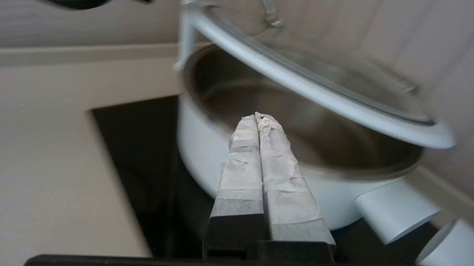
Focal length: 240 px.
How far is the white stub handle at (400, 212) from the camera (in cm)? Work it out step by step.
True size ≈ 4.6 cm
Endpoints: (385, 185), (411, 230)
Apparent size = √((411 - 385)² + (230 - 185)²) = 52 px
Depth = focal length × true size / apparent size = 240 × 4.6 / 52 = 21.2 cm
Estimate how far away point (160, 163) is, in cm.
31.6
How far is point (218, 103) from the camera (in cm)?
42.3
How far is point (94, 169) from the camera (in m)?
0.29
